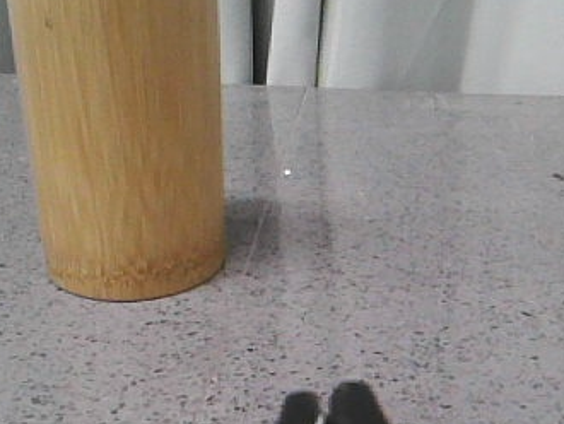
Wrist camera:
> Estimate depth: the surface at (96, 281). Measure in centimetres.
34.5 centimetres
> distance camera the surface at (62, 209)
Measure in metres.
0.332 metres
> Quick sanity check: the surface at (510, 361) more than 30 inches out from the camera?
No
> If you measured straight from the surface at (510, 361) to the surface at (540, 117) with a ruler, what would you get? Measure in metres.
0.340 metres
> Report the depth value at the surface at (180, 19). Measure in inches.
12.5 inches
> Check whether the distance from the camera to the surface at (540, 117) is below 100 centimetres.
Yes
